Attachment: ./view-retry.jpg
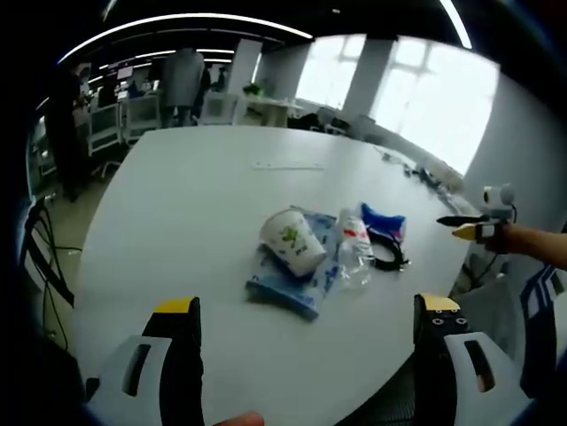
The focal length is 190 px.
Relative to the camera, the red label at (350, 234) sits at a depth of thirty-one centimetres.
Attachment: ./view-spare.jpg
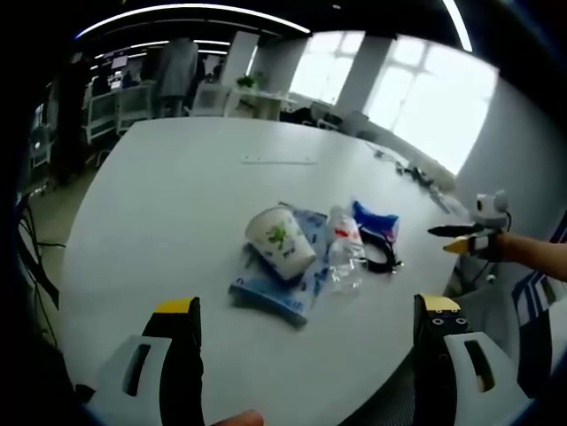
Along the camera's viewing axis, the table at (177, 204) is thirty centimetres out.
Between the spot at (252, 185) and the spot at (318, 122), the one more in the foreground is the spot at (252, 185).
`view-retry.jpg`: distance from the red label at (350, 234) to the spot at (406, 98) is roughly two hundred eighty-one centimetres
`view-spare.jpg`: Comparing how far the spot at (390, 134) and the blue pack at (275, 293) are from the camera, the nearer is the blue pack at (275, 293).
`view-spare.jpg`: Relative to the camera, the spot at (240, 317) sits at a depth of twenty centimetres.
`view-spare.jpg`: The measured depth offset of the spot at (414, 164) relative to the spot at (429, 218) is sixty-nine centimetres.
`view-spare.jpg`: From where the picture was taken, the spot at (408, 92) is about one hundred ninety centimetres away.
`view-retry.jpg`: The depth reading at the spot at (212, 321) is nineteen centimetres.
